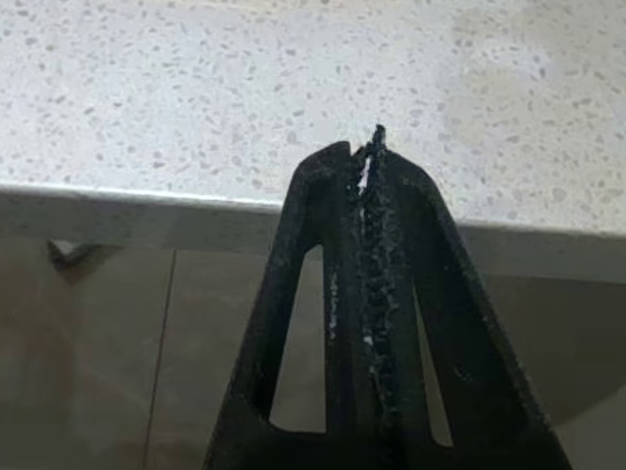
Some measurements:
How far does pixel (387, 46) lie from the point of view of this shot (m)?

Pixel (387, 46) appears at a camera distance of 0.340 meters.

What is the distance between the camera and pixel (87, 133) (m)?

Along the camera's viewing axis, pixel (87, 133) is 0.309 meters out.

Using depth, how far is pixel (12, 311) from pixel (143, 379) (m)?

Pixel (143, 379) lies at a distance from pixel (12, 311) of about 0.207 meters.

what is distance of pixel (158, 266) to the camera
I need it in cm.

The camera sees pixel (158, 266) at a depth of 123.7 centimeters.

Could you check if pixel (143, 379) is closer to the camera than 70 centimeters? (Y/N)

N

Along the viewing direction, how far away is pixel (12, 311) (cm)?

The estimated depth of pixel (12, 311) from the camera is 118.5 centimeters.

